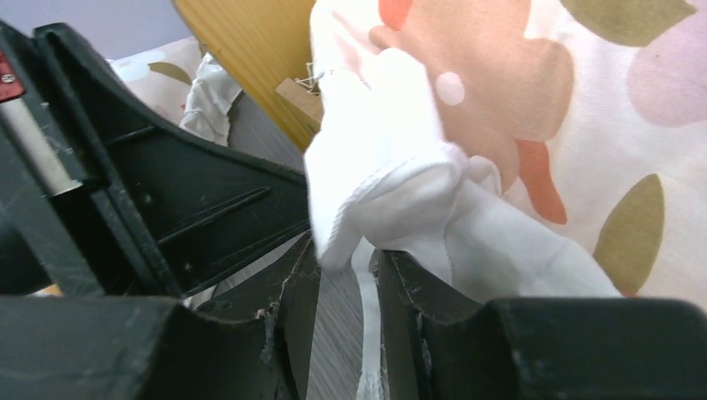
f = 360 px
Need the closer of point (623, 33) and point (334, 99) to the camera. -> point (623, 33)
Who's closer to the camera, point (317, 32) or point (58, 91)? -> point (58, 91)
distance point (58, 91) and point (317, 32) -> approximately 3.6 inches
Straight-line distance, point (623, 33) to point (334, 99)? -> approximately 3.4 inches
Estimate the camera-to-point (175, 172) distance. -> approximately 5.4 inches
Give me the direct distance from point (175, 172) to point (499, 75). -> approximately 4.7 inches
